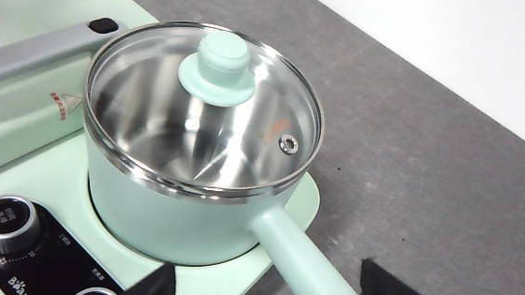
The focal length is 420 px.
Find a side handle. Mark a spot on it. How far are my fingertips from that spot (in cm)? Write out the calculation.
Where the fingertips would meet: at (271, 275), depth ~ 12.3 cm
Side handle: at (306, 267), depth ~ 25.1 cm
Ahead = object depth - fingertip depth = 25.1 - 12.3 = 12.8 cm
Right of the fingertips ~ 2.2 cm
Down from the fingertips ~ 2.6 cm
Distance = sqrt(ahead**2 + right**2 + down**2) = sqrt(12.8**2 + 2.2**2 + 2.6**2) = 13.2 cm
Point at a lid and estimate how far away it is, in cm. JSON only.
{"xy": [206, 105], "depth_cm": 26.3}
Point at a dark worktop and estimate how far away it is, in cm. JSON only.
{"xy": [446, 175], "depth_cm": 53.2}
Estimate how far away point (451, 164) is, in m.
0.548
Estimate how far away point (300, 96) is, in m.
0.302
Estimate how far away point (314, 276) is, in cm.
24.8
